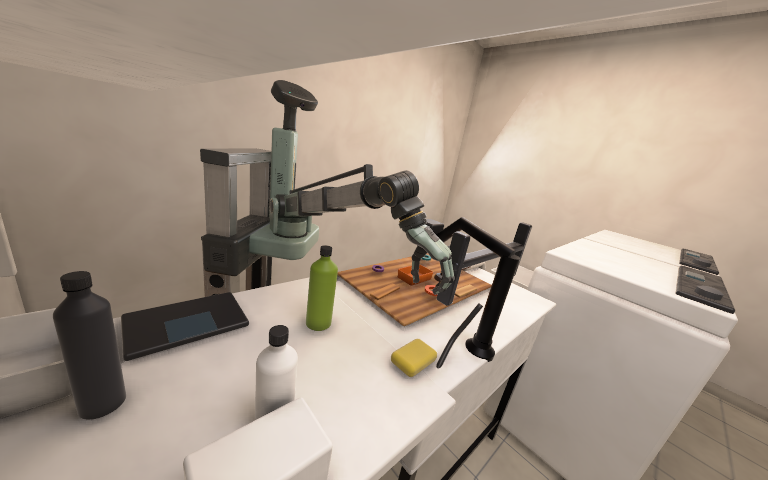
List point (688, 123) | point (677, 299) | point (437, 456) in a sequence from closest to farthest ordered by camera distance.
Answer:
point (677, 299)
point (437, 456)
point (688, 123)

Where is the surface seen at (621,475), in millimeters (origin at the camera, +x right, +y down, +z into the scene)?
(1024, 1015, 1196)

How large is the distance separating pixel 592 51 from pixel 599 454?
10.145ft

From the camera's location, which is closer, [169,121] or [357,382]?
[357,382]

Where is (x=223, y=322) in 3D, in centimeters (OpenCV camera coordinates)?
(-43.3, 22.2, 74.8)

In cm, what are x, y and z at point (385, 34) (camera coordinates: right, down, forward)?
(0.1, -8.6, 11.6)

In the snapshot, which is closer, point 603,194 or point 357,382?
point 357,382

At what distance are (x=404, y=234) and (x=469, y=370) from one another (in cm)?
270.4

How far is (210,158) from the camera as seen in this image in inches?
41.31

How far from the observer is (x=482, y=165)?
11.089 ft

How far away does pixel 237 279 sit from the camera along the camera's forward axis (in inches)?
50.04

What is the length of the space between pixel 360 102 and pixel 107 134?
5.560 ft

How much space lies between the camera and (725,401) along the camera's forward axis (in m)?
2.125

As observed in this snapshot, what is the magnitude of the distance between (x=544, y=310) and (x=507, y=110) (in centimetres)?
269.5

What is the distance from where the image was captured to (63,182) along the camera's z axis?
143.4cm

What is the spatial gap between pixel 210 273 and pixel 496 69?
349.2 centimetres

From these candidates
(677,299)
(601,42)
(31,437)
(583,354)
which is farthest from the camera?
(601,42)

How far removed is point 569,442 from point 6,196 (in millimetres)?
2949

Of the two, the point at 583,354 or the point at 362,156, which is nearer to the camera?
the point at 583,354

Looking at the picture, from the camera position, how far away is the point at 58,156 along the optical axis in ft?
4.572

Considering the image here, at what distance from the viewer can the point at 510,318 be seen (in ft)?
3.492

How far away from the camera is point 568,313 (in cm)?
128.2

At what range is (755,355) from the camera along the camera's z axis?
2010 mm
